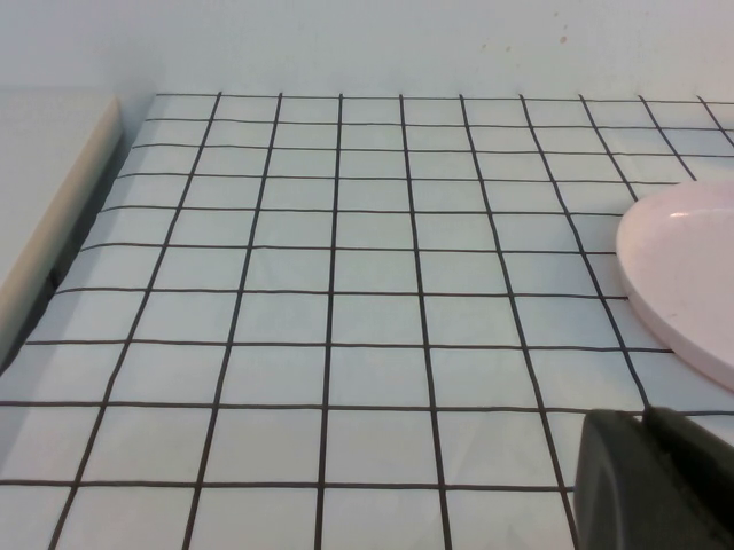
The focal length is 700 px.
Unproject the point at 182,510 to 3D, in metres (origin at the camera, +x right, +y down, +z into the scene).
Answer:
(-0.083, 0.102, 0.313)

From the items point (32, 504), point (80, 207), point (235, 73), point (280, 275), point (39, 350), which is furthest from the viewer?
point (235, 73)

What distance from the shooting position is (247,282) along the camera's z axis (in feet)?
1.416

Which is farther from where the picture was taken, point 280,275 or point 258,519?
point 280,275

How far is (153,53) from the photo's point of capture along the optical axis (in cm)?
59.9

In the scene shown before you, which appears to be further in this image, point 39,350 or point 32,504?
point 39,350

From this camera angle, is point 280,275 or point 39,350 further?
point 280,275

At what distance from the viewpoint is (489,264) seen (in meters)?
0.457

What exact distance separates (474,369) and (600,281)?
0.121 metres

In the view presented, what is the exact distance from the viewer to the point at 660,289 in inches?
17.21

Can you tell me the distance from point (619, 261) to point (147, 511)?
0.304 m

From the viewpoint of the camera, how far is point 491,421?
0.359 meters

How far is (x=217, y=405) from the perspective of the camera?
14.08 inches

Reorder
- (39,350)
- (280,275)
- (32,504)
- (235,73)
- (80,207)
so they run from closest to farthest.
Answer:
(32,504) → (39,350) → (280,275) → (80,207) → (235,73)

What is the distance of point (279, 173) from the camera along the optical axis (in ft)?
1.744

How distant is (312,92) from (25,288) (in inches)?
12.32

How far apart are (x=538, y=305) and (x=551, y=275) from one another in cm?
3.3

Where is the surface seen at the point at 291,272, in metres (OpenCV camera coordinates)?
(-0.049, -0.006, 0.441)

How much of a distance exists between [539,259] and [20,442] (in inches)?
12.64

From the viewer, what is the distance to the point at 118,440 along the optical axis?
339 mm

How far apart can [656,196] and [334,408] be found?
0.281 meters

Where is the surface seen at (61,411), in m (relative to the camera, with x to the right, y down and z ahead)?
(-0.153, 0.065, 0.350)

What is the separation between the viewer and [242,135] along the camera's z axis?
1.874ft
